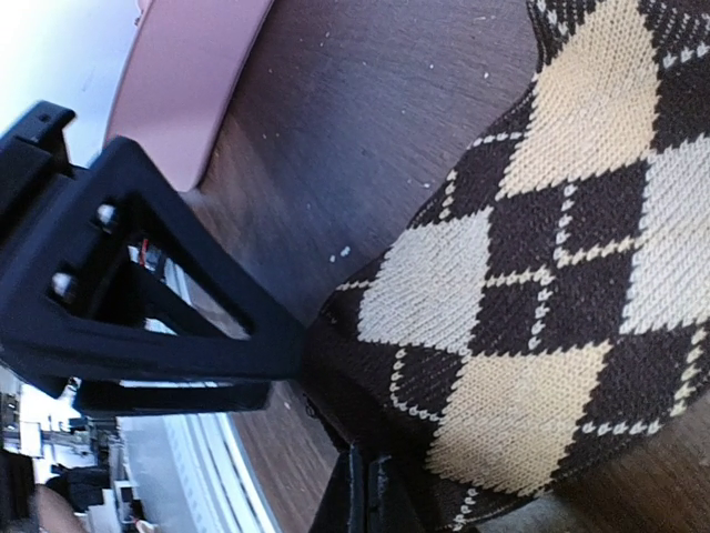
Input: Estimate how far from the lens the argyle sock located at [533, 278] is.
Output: approximately 7 centimetres
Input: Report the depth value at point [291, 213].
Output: approximately 16 centimetres
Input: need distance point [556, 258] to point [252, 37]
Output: approximately 26 centimetres
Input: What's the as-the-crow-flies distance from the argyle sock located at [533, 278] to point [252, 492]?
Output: approximately 17 centimetres
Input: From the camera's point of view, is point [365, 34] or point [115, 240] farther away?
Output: point [365, 34]
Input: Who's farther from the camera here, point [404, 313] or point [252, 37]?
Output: point [252, 37]
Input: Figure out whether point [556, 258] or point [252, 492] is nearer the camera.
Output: point [556, 258]
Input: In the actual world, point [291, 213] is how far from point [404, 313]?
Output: approximately 8 centimetres
